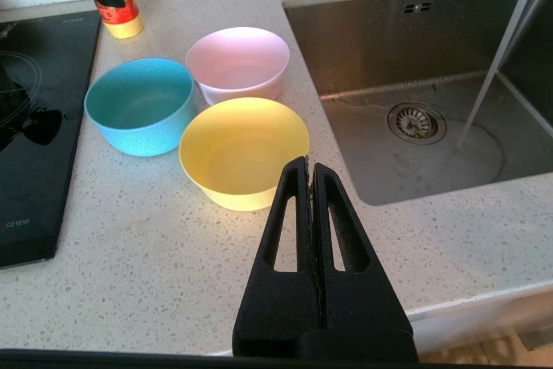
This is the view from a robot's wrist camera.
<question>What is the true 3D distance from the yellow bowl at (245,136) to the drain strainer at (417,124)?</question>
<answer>The drain strainer at (417,124) lies at a distance from the yellow bowl at (245,136) of about 43.2 cm.</answer>
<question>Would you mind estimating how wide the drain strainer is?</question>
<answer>The drain strainer is approximately 11.2 cm in width.</answer>
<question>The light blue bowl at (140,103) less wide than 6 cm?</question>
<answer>No</answer>
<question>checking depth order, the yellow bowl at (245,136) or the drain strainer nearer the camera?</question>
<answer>Measured from the camera, the closer of the yellow bowl at (245,136) and the drain strainer is the yellow bowl.</answer>
